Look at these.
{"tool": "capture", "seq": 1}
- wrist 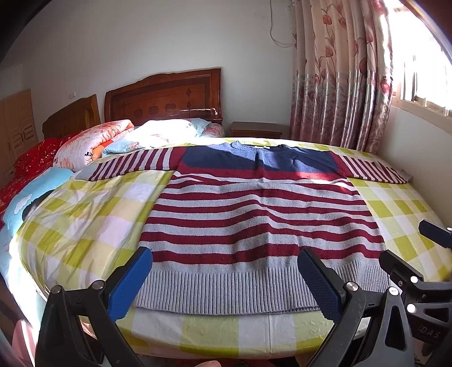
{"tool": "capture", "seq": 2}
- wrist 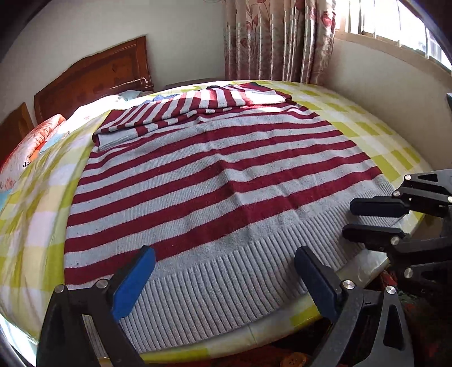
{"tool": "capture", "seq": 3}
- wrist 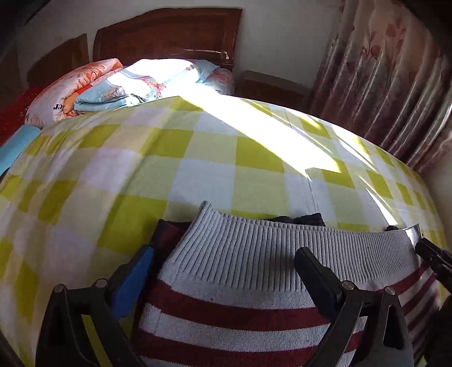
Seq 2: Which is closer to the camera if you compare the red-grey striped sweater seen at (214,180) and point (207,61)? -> From the camera's viewpoint, the closer of the red-grey striped sweater seen at (214,180) and point (207,61) is the red-grey striped sweater seen at (214,180).
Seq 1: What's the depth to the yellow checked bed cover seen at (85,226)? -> Relative to the camera, the yellow checked bed cover seen at (85,226) sits at a depth of 25 centimeters.
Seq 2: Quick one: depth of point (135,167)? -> Point (135,167) appears at a camera distance of 18 centimeters.
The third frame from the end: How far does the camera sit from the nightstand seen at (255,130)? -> Seen from the camera, the nightstand seen at (255,130) lies at a depth of 147 centimeters.
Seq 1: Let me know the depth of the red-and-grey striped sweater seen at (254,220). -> The distance between the lens and the red-and-grey striped sweater seen at (254,220) is 23 centimeters.
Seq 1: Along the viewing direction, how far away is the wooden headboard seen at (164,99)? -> The depth at the wooden headboard seen at (164,99) is 155 centimeters.
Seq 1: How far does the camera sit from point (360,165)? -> From the lens, point (360,165) is about 42 centimeters away.
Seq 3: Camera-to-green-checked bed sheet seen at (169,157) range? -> From the lens, the green-checked bed sheet seen at (169,157) is about 18 centimeters away.
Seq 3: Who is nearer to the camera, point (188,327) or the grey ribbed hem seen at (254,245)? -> Between the grey ribbed hem seen at (254,245) and point (188,327), the nearer to the camera turns out to be point (188,327).
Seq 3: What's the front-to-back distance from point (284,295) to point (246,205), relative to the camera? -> The distance from the camera to point (246,205) minus the distance to point (284,295) comes out to 5 centimeters.
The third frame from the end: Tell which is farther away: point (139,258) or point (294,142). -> Between point (139,258) and point (294,142), the one lying at greater depth is point (294,142).
